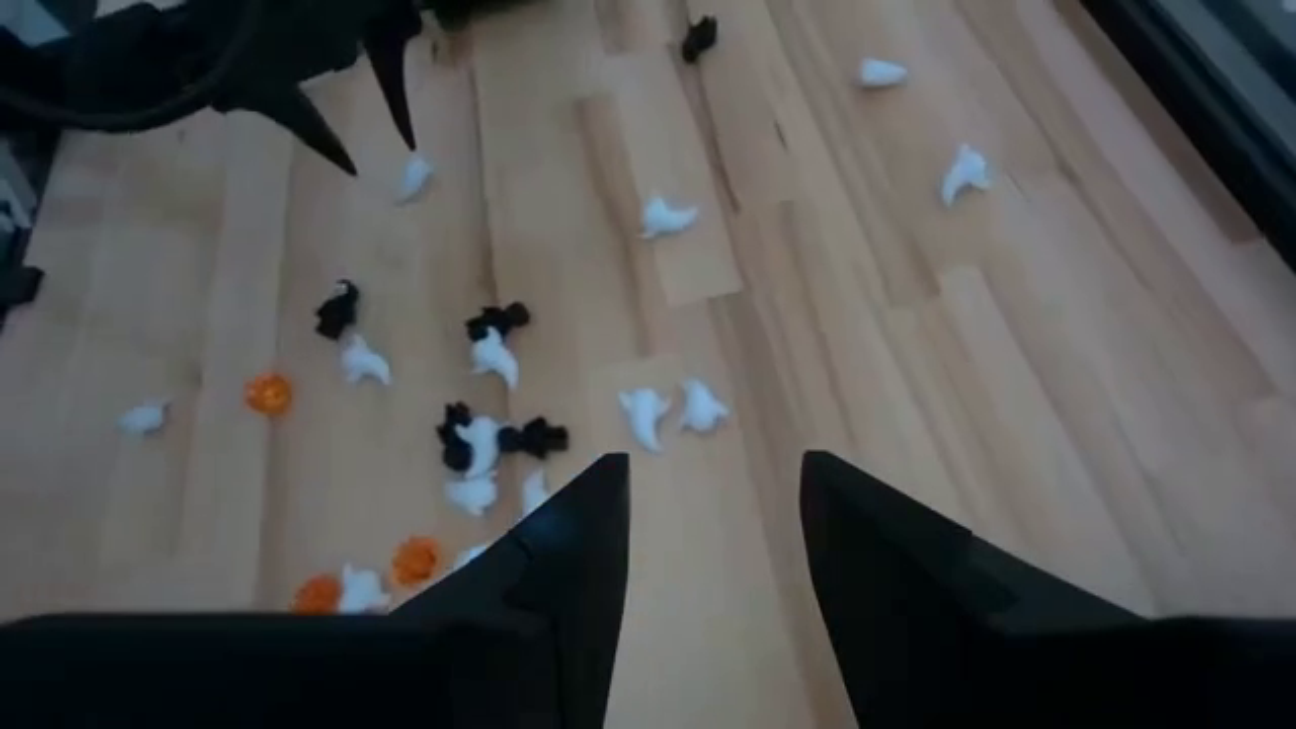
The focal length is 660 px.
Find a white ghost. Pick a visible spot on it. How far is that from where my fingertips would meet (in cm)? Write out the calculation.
Where the fingertips would meet: at (716, 480), depth ≈ 10.9 cm
White ghost: at (644, 406), depth ≈ 33.2 cm
Forward = object depth - fingertip depth = 33.2 - 10.9 = 22.3 cm
Right of the fingertips ≈ -1.4 cm
Down from the fingertips ≈ 0.1 cm
Total distance = √(forward² + right² + down²) = √(22.3² + (-1.4)² + 0.1²) = 22.3 cm
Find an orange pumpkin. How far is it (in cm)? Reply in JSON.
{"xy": [268, 393], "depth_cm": 36.5}
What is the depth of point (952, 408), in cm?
31.2
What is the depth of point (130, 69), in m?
0.271
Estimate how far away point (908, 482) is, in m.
0.300
